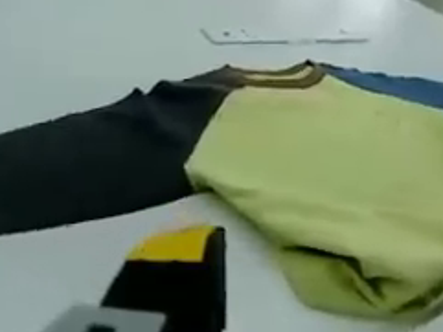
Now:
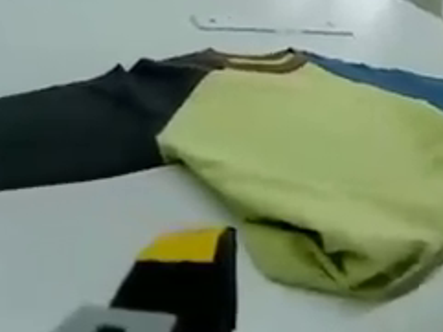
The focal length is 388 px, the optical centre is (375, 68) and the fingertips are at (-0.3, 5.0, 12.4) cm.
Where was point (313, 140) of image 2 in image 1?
[340, 159]
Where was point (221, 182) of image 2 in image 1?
[256, 212]
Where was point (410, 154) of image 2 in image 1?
[438, 170]
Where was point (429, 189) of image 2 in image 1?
out of view
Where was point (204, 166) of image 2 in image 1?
[237, 194]
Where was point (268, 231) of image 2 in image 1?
[305, 258]
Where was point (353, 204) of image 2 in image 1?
[387, 226]
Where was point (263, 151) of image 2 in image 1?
[293, 174]
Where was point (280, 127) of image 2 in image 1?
[307, 147]
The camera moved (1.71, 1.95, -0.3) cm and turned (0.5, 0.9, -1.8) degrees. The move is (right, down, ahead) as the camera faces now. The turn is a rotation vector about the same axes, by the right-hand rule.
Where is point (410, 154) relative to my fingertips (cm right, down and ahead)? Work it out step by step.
Match in image 1: (438, 170)
Lens distortion: too large to triangulate
Depth by eye: about 37.9 cm
Right of the camera: about 3.5 cm
Down from the camera: about 8.7 cm
Offset = (right, down, depth) - fingertips = (3.5, 8.7, 37.9) - (-0.3, 5.0, 12.4) = (3.8, 3.7, 25.5) cm
Is that point where the fingertips would close? no
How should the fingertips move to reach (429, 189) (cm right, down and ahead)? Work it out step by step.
Match in image 1: out of view, so can't triangulate
Depth by eye: about 32.1 cm
Right of the camera: about 4.6 cm
Down from the camera: about 10.5 cm
Offset = (right, down, depth) - fingertips = (4.6, 10.5, 32.1) - (-0.3, 5.0, 12.4) = (4.9, 5.5, 19.7) cm
Is that point where the fingertips would close? no
